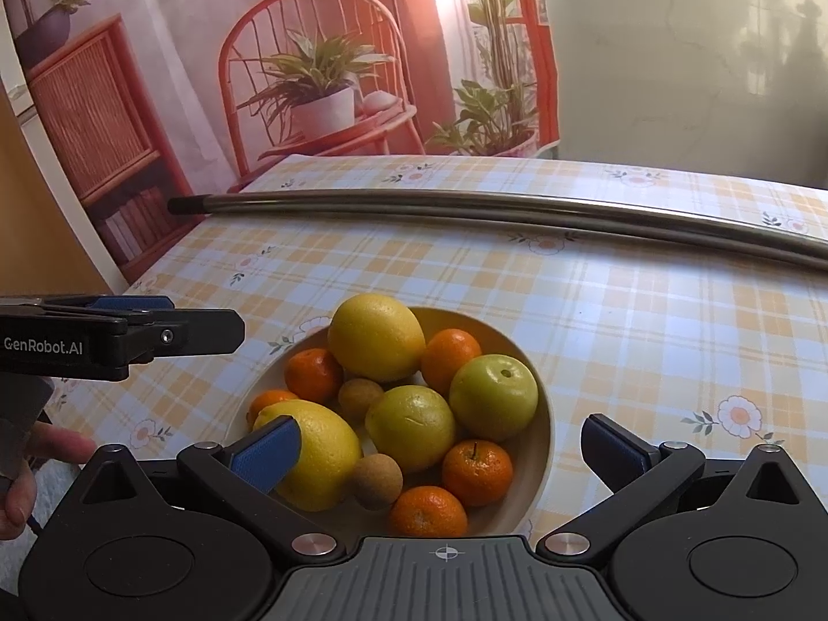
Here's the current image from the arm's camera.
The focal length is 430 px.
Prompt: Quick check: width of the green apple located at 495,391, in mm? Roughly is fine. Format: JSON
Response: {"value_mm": 45}

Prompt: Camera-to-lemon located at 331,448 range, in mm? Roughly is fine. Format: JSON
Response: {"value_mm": 198}

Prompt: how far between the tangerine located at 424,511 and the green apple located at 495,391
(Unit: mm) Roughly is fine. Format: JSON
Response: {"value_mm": 68}

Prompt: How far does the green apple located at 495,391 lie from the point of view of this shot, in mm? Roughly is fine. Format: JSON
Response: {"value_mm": 210}

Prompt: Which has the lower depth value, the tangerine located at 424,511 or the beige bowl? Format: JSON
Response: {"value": "tangerine"}

